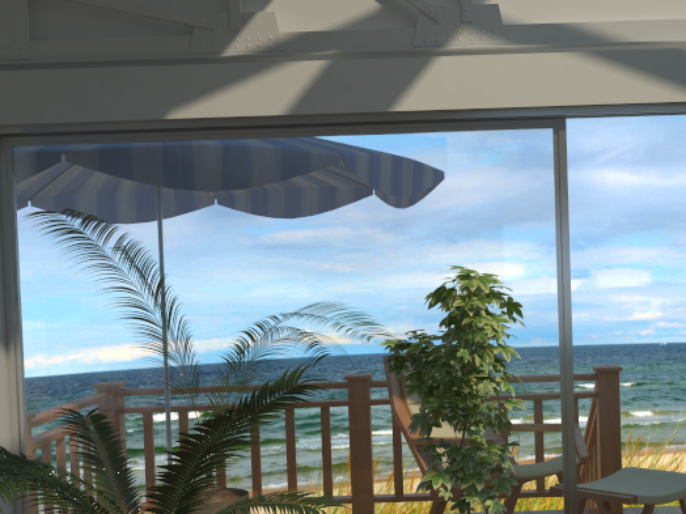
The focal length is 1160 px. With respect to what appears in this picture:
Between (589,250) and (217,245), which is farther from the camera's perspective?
(589,250)

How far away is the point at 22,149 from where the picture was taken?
15.3ft

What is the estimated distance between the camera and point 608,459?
6.34 m

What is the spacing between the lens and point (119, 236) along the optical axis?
4631 millimetres

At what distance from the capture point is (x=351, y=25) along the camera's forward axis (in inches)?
178

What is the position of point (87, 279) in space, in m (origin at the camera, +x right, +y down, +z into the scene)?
(-0.99, 0.09, 4.64)

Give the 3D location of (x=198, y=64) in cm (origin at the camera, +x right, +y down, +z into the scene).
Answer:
(-54, -72, 448)

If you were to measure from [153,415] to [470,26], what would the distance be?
1.94 m

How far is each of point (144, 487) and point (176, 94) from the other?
5.01 ft

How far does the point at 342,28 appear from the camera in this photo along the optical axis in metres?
4.54

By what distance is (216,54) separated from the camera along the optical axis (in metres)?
4.53

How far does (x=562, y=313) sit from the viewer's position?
14.6ft

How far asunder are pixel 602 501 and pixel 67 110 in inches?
105

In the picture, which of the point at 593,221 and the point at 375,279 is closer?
the point at 375,279

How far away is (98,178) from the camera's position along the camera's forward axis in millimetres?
4638

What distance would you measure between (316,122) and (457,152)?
1.82ft

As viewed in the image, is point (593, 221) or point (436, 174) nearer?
point (436, 174)

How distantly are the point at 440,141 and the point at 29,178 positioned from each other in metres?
1.60

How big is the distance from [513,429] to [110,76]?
2.05 m

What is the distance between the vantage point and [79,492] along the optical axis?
3292 millimetres

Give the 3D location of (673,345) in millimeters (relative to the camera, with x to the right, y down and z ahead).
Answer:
(3145, 844, 10809)
